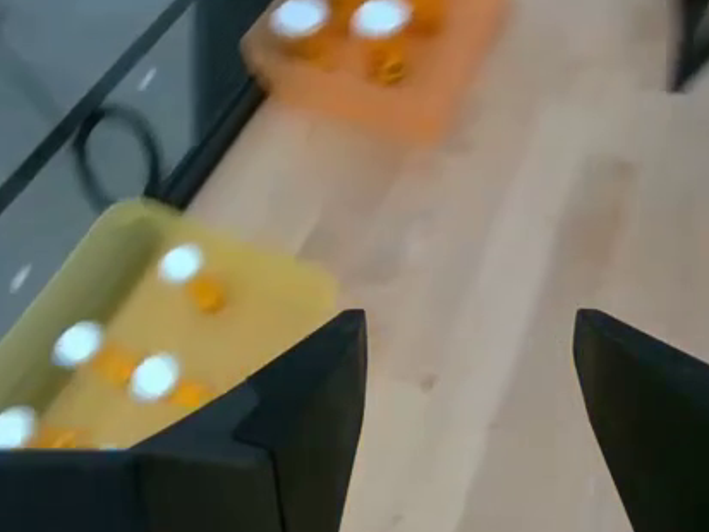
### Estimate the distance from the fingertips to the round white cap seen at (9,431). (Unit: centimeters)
34.3 cm

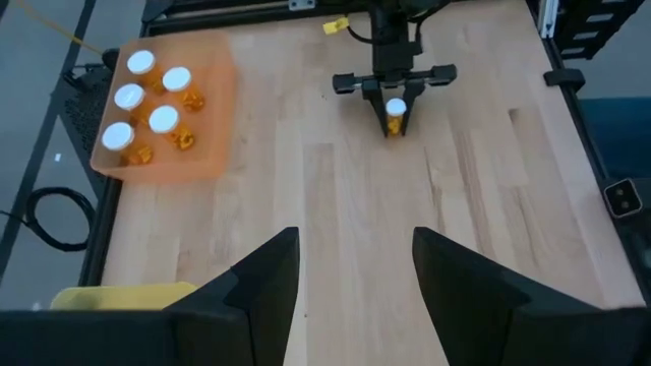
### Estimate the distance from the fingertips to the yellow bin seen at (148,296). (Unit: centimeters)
39.8 cm

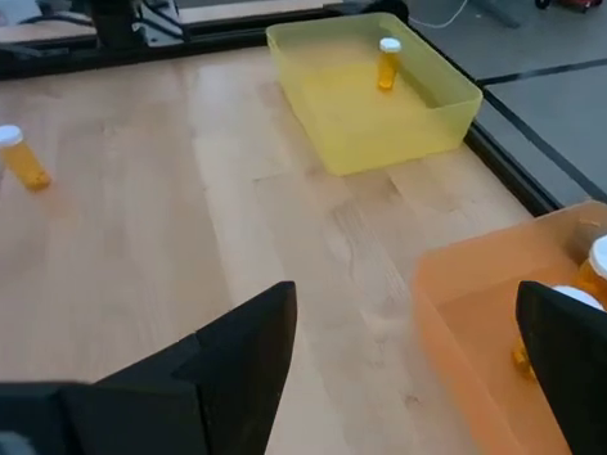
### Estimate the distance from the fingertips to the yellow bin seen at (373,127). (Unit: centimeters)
32.8 cm

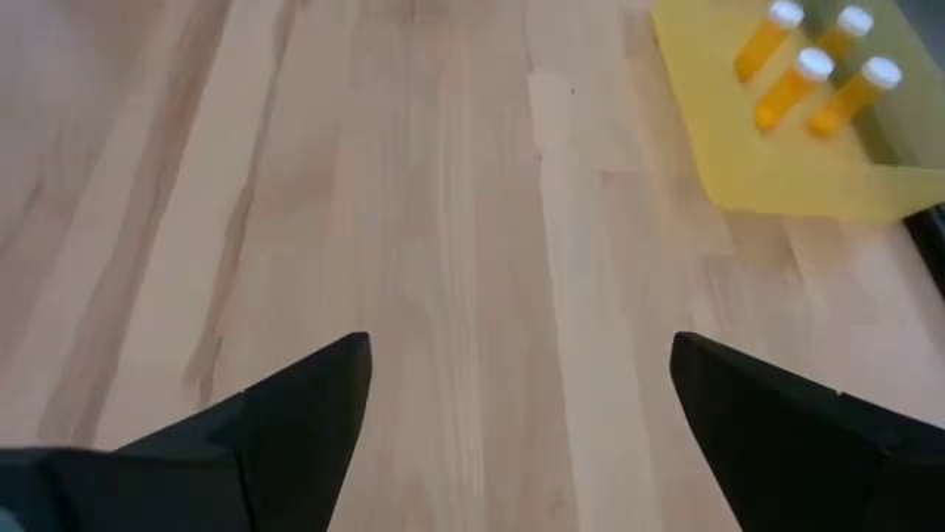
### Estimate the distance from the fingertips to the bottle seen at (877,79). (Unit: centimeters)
41.7 cm

